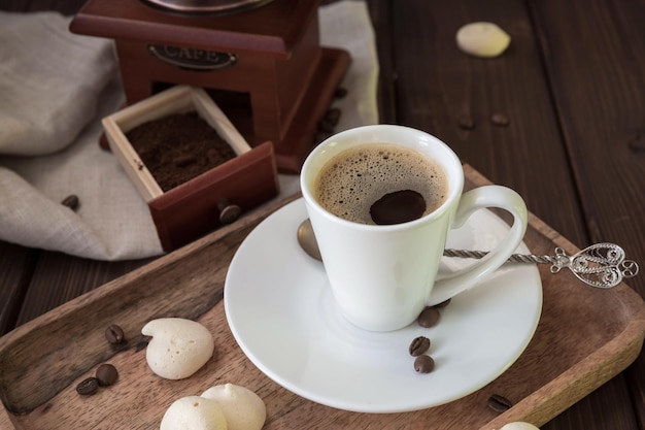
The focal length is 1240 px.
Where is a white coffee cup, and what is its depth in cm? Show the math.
Position in the image: (405, 249)
Edges: (325, 263), (520, 197)
Span in pixels = √((520 − 325)² + (263 − 197)²) = 206 px
Real span ≈ 7.7 cm
Distance from the camera = focal length × real span / span in pixels = 1240 × 7.7 / 206 = 46.3 cm
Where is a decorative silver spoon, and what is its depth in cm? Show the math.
Position in the image: (581, 262)
Edges: (300, 240), (637, 268)
Span in pixels = √((637 − 300)² + (268 − 240)²) = 338 px
Real span ≈ 13.7 cm
Distance from the camera = focal length × real span / span in pixels = 1240 × 13.7 / 338 = 50.3 cm
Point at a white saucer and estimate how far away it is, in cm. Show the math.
Position in the image: (360, 357)
Edges: (227, 310), (530, 338)
Span in pixels = √((530 − 227)² + (338 − 310)²) = 304 px
Real span ≈ 11.6 cm
Distance from the camera = focal length × real span / span in pixels = 1240 × 11.6 / 304 = 47.3 cm
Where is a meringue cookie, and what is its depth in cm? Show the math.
Position in the image: (177, 346)
Edges: (147, 345), (213, 350)
Span in pixels = √((213 − 147)² + (350 − 345)²) = 66 px
Real span ≈ 2.6 cm
Distance from the camera = focal length × real span / span in pixels = 1240 × 2.6 / 66 = 48.8 cm
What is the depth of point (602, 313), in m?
0.495
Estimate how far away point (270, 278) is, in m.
0.496
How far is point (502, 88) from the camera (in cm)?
65.7
